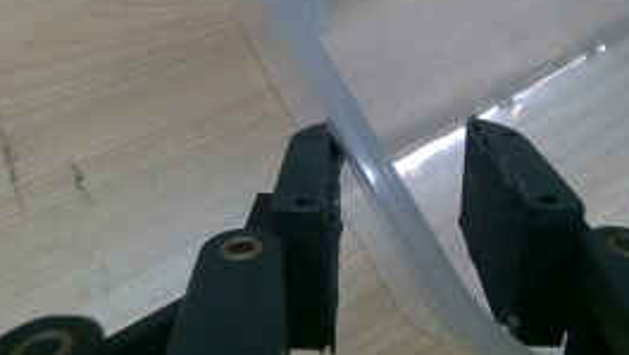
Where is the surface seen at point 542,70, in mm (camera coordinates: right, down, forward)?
(89, -42, 193)

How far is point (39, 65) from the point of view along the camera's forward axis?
7.83 inches

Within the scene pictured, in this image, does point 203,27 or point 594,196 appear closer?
point 594,196

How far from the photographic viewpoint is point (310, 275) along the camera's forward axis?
7.8 cm

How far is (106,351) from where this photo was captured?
6.1cm

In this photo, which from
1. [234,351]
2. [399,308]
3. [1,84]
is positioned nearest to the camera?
[234,351]

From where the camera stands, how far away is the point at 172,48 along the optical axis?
0.199 meters

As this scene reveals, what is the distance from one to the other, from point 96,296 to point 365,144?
115 mm

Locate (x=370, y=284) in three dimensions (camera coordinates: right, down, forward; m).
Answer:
(0.019, 0.035, 0.173)

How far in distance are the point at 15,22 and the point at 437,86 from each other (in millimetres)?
167

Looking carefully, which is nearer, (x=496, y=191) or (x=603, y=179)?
(x=496, y=191)

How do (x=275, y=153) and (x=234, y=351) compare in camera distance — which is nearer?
(x=234, y=351)

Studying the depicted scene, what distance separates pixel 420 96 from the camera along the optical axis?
0.627 ft

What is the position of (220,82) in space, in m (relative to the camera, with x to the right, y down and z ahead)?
(-0.035, -0.036, 0.195)

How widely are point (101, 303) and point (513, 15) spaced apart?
0.185m

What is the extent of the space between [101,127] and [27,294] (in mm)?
60

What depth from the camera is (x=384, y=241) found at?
0.580ft

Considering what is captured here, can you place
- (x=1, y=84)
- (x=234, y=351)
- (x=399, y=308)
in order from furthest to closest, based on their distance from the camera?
(x=1, y=84)
(x=399, y=308)
(x=234, y=351)

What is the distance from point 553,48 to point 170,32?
0.497 ft

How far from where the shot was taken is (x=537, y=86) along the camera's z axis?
191 mm

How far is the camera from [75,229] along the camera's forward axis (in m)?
0.181

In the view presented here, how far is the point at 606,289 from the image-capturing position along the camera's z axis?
6.3cm

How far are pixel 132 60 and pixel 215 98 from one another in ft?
0.120
